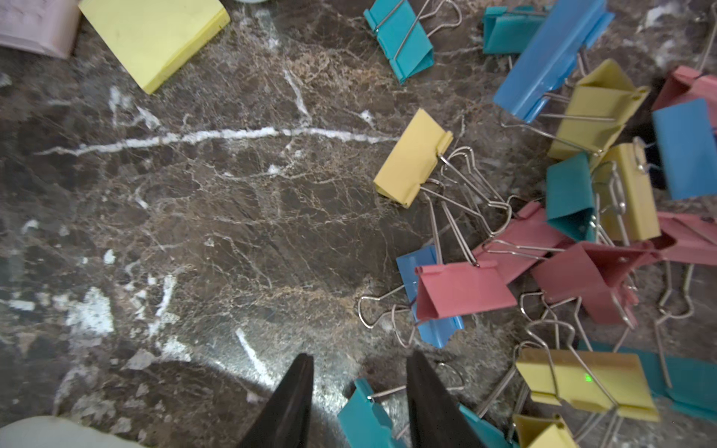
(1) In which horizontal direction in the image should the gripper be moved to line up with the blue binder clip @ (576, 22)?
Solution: right
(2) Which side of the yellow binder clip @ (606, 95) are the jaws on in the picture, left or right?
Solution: left
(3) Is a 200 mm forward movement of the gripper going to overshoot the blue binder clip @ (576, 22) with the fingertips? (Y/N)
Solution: Y
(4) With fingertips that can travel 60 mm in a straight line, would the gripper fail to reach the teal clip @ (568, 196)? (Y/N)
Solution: Y
